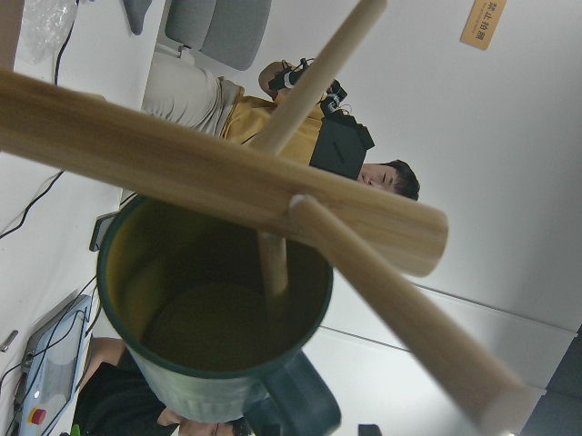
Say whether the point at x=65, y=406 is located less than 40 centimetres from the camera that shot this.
no
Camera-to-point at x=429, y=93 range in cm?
222 centimetres
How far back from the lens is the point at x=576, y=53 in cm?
218 centimetres
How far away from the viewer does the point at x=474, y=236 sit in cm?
244 centimetres
